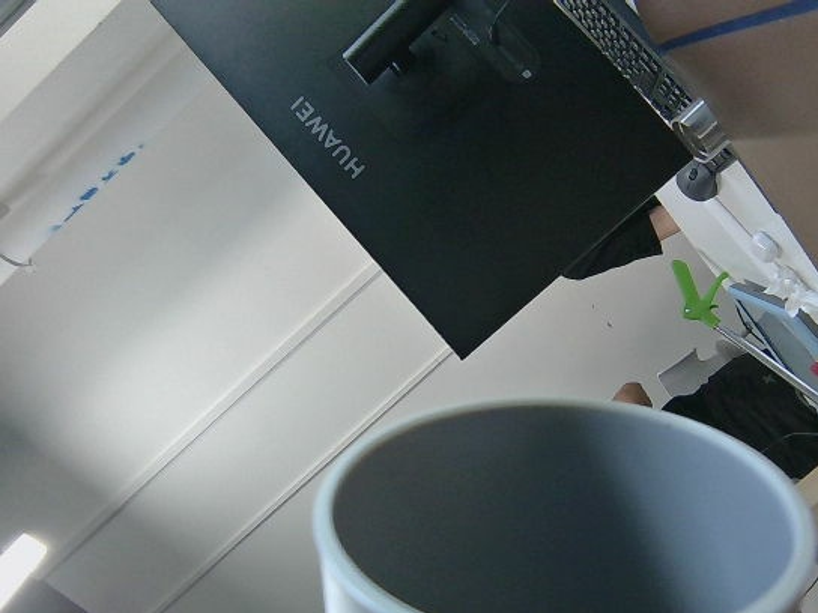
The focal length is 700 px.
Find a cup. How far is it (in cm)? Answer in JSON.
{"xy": [558, 601], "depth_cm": 15.1}
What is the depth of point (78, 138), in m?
2.193
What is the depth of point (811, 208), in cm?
66.1
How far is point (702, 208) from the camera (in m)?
1.233
